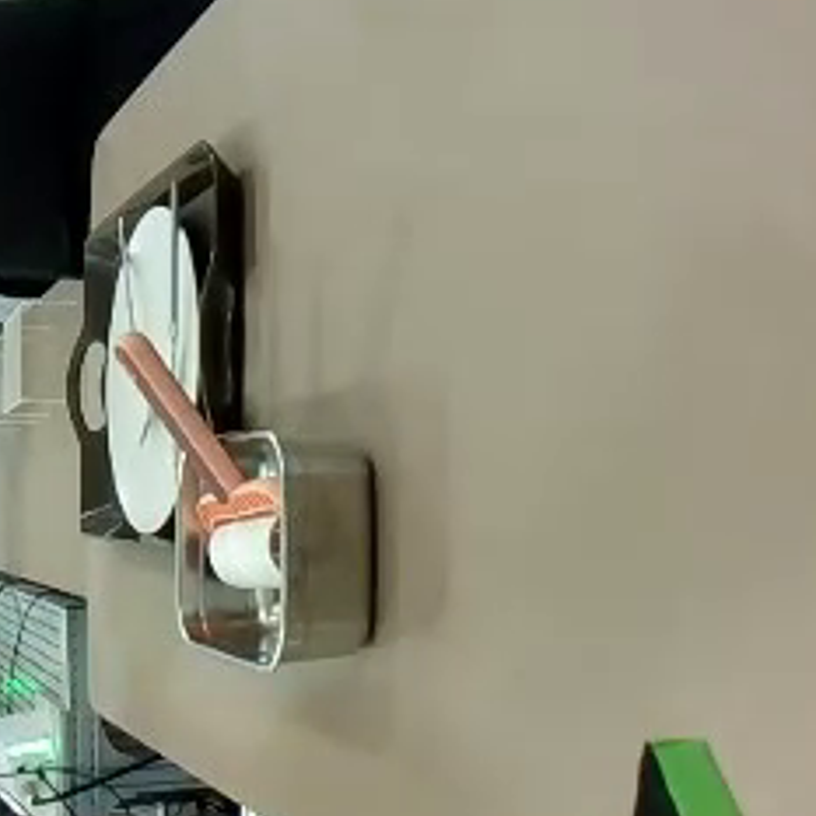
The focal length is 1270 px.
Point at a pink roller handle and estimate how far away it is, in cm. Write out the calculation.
Position in the image: (134, 348)
Opposite edges: (126, 338), (232, 490)
Apparent size = √((232 − 126)² + (490 − 338)²) = 185 px
True size ≈ 10.6 cm
Depth = focal length × true size ÷ apparent size = 1270 × 10.6 ÷ 185 = 72.8 cm
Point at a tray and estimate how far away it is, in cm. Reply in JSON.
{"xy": [211, 201], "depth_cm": 85.1}
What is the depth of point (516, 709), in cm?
53.4
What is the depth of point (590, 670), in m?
0.487
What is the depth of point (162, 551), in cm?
100.9
